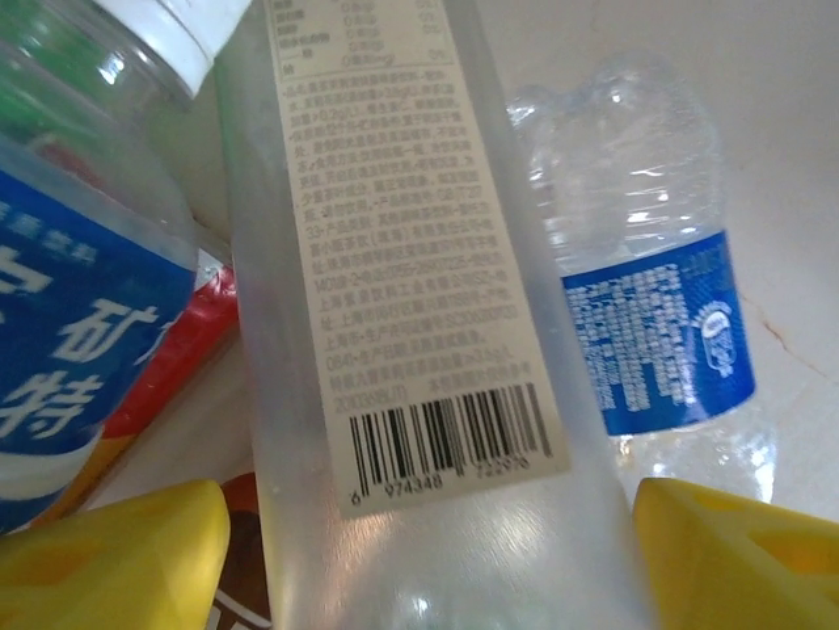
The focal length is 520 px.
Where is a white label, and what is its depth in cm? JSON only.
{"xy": [441, 407], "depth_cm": 7.3}
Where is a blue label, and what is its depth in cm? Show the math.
Pixel: (657, 318)
Edge pixels: (643, 259), (691, 423)
Span in pixels = √((691 − 643)² + (423 − 259)²) = 171 px
Actual span ≈ 4.0 cm
Depth = focal length × actual span / span in pixels = 520 × 4.0 / 171 = 12.2 cm
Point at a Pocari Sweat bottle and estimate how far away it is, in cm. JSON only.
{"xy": [677, 416], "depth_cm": 11.9}
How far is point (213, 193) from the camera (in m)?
0.159
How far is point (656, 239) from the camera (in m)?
0.116
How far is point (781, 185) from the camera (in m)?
0.180
